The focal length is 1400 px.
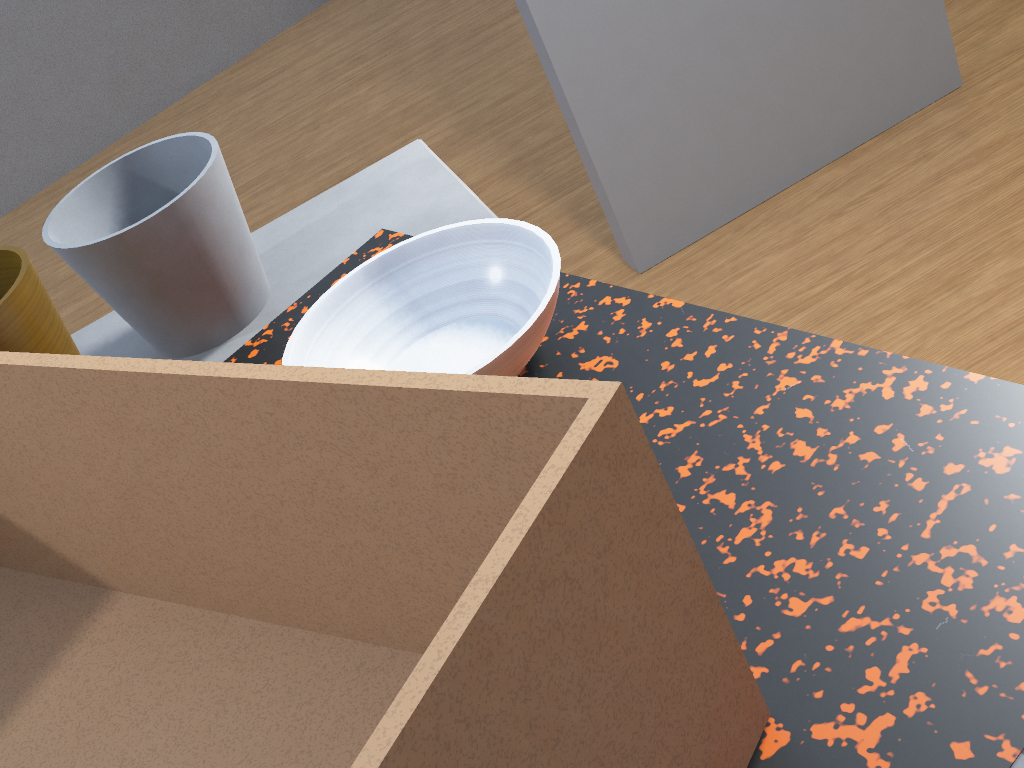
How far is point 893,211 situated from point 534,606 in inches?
76.43

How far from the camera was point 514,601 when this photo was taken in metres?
0.28

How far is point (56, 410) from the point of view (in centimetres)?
44.6

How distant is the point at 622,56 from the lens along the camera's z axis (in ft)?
6.78

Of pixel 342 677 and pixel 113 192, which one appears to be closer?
pixel 342 677

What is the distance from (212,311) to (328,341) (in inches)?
3.85

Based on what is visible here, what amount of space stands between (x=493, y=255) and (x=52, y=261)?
290.1 centimetres

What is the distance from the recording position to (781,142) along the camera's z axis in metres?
2.23

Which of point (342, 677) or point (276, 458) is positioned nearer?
point (276, 458)

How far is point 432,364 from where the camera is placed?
0.57m

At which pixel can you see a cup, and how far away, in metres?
[172, 253], 0.621 metres

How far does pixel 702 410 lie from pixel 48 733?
252mm

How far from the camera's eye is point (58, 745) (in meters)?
0.48

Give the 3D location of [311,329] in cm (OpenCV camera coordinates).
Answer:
(-8.2, -2.2, 57.1)

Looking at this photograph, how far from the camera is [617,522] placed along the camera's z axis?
0.31m

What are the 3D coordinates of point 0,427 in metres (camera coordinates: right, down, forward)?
(-0.174, 0.015, 0.478)

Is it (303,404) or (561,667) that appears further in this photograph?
(303,404)

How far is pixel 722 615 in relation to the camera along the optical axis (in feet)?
1.15
